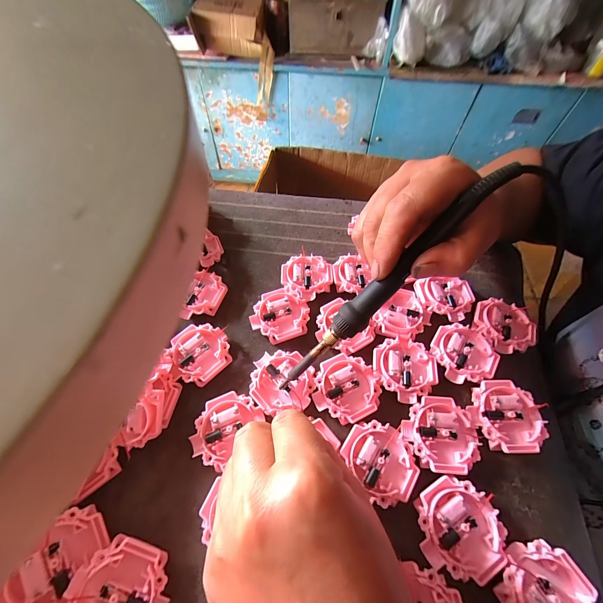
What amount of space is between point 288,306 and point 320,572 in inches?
7.68

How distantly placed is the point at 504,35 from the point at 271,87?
0.799 meters

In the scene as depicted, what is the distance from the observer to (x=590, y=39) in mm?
1004

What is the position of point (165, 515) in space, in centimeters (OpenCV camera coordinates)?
(-9.6, 15.1, 20.3)

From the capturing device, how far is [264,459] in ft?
0.441

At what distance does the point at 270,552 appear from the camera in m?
0.107

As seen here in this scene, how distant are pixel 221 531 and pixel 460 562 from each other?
15.6 cm

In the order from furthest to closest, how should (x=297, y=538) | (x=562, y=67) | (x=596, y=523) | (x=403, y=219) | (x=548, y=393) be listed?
(x=562, y=67)
(x=548, y=393)
(x=596, y=523)
(x=403, y=219)
(x=297, y=538)

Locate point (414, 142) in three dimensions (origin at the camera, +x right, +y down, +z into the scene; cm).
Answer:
(47.4, -66.2, 119.5)

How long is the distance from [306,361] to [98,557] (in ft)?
0.566

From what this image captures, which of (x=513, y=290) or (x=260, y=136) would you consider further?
(x=260, y=136)

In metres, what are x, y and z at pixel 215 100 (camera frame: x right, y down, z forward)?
(-0.338, -0.788, 1.122)

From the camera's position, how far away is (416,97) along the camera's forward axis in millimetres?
1076

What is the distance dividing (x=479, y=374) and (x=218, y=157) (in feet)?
4.653

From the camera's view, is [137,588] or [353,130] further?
[353,130]

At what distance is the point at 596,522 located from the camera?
0.232 meters

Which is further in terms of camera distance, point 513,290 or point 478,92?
point 478,92

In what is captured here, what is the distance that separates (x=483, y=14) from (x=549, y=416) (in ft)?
4.192

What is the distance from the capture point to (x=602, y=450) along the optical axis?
0.236 metres

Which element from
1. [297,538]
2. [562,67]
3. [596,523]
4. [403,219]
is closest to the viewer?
[297,538]

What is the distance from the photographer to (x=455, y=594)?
0.554 ft

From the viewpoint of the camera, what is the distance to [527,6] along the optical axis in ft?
2.978

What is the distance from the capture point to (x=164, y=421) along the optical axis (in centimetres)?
22.5
